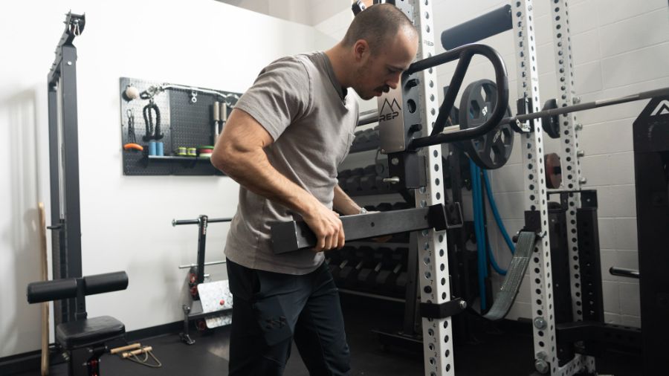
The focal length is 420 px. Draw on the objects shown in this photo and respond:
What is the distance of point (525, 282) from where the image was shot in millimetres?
3002

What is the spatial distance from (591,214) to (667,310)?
72 centimetres

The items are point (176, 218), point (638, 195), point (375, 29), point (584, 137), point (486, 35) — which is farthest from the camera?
point (176, 218)

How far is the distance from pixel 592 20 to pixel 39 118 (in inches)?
149

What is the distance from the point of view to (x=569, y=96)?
2.30 metres

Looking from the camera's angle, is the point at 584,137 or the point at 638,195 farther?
the point at 584,137

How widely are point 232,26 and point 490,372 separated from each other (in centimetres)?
361

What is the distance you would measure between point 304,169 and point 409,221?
344mm

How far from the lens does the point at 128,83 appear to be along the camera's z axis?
3383 mm

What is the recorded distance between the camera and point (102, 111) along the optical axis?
129 inches

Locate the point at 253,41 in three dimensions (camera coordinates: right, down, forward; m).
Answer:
(-0.80, -1.46, 4.23)

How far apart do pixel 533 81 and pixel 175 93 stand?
282 centimetres

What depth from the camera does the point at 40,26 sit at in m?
3.05

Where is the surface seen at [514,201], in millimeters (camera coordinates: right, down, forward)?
(1298, 94, 3061)

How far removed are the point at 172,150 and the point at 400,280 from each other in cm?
216

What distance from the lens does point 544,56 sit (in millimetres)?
2924

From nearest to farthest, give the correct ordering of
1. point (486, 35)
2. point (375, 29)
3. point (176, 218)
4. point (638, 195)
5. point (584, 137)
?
point (375, 29), point (638, 195), point (486, 35), point (584, 137), point (176, 218)

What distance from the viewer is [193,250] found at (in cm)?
368

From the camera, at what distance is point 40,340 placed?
9.61ft

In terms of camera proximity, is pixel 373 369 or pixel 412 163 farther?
pixel 373 369

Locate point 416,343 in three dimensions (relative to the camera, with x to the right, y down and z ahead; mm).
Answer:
(501, 951, 2594)

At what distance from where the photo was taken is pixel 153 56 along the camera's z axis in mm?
3557

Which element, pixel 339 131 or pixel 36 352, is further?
pixel 36 352
